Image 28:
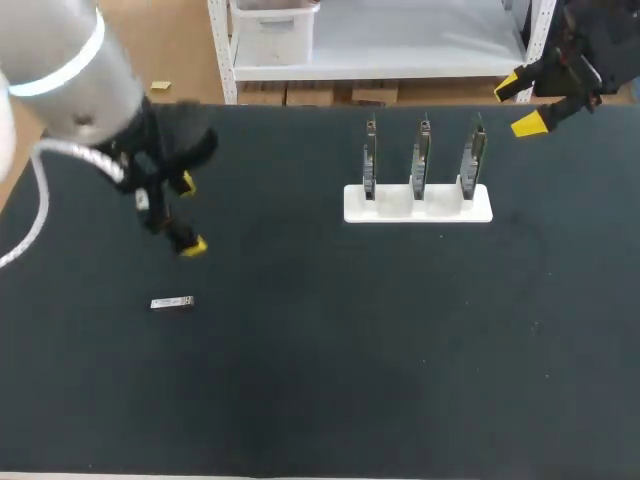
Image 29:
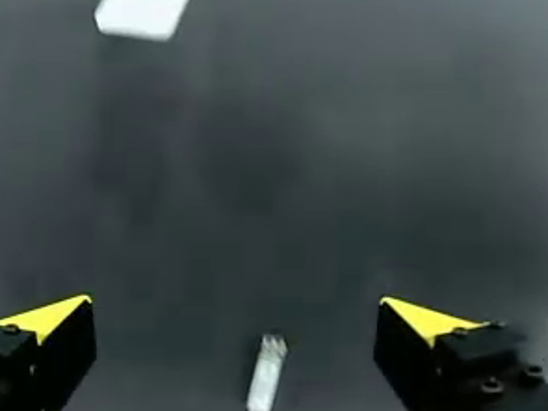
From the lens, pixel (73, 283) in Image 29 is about 10.6 inches away.
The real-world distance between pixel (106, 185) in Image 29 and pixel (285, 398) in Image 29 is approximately 8.2 inches.
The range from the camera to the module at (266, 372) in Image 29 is 9.7 inches.
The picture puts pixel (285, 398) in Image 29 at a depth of 9.8 inches.
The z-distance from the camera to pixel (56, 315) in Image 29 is 3.4 inches.
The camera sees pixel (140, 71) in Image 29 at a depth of 11.9 inches.
